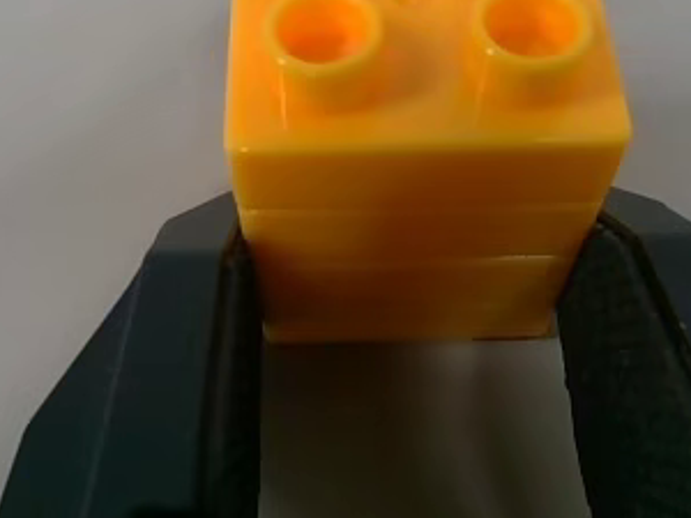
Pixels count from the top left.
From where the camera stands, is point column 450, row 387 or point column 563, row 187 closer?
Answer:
point column 563, row 187
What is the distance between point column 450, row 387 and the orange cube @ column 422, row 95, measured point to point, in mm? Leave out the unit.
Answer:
35
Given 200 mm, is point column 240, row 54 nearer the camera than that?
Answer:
yes
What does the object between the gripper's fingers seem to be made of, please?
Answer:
Shiny plastic
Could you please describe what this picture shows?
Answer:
A yellow-orange toy building block with round studs on top is held between two dark gripper fingers above a plain pale surface.
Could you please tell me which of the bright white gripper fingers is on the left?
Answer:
The gripper fingers are actually dark, nearly black, with one on each side.
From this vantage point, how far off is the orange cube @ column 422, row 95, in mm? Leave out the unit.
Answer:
72
